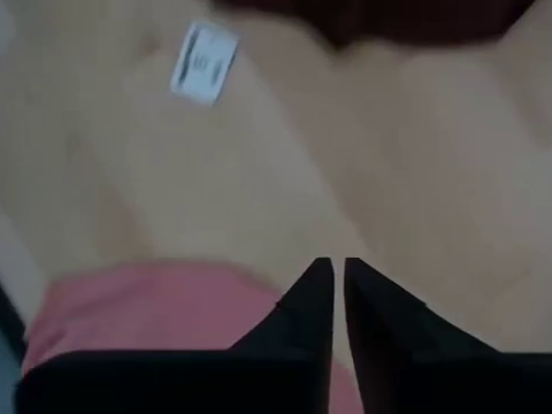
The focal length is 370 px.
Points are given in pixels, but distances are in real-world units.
What is the Euclidean distance between the spot at pixel (102, 45) and the spot at pixel (541, 125)? Round it. Answer in a sentence.
=> I'd say 12 inches.
which of the spot at pixel (106, 324) and the spot at pixel (412, 299) does the camera see from farther away
Answer in a sentence.
=> The spot at pixel (106, 324) is deeper.
The spot at pixel (191, 128) closer than 20 inches to the lens? True or false?
=> True.
What's the camera depth reading for the spot at pixel (102, 45)? Round it. Answer in a sentence.
=> Its depth is about 11 inches.
Estimate depth: the spot at pixel (541, 125). Round it. Tell me briefly.
=> Depth: 9 inches.
Estimate the true distance between the spot at pixel (146, 283) and the spot at pixel (191, 128). Round it. Tell me briefly.
=> approx 5 inches
Not the pixel distance, the real one: how far is the spot at pixel (412, 299) from the spot at pixel (106, 324)? Round it. Answer in a sentence.
=> It comes to 10 inches.
